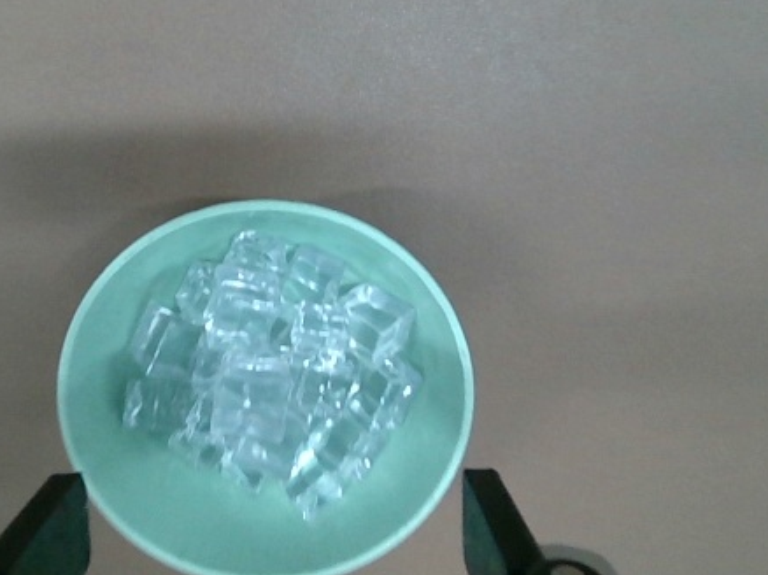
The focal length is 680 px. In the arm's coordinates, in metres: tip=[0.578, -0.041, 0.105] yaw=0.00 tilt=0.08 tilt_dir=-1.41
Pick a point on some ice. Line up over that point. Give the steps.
Ice: pixel (379, 318)
Where the gripper would land: (284, 361)
Error right in the picture ≈ 0.034 m
Error up in the picture ≈ 0.017 m
Picture right, in the arm's axes = (cos(yaw), sin(yaw)) = (cos(0.00), sin(0.00)) = (1.000, 0.000)
Picture up, in the arm's axes = (-sin(yaw), cos(yaw)) = (0.000, 1.000)
Move = error right · picture right + error up · picture up = 0.034 · (1.000, 0.000) + 0.017 · (0.000, 1.000) = (0.034, 0.017) m
Target = tip + move = (0.578, -0.041) + (0.034, 0.017) = (0.612, -0.024) m
Distance to move = √(0.034² + 0.017²) = 0.038 m
Lined up to begin with (within 0.02 m)? 0.038 ≥ 0.02, so no
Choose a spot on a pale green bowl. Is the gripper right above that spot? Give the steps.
Pale green bowl: pixel (223, 535)
Where the gripper would land: (284, 361)
Error right in the picture ≈ -0.023 m
Error up in the picture ≈ -0.062 m
Picture right, in the arm's axes = (cos(yaw), sin(yaw)) = (cos(0.00), sin(0.00)) = (1.000, 0.000)
Picture up, in the arm's axes = (-sin(yaw), cos(yaw)) = (0.000, 1.000)
Move = error right · picture right + error up · picture up = -0.023 · (1.000, 0.000) + (-0.062) · (0.000, 1.000) = (-0.023, -0.062) m
Target = tip + move = (0.578, -0.041) + (-0.023, -0.062) = (0.555, -0.103) m
Distance to move = √((-0.023)² + (-0.062)²) = 0.066 m
Lined up (within 0.02 m)? 0.066 ≥ 0.02, so no
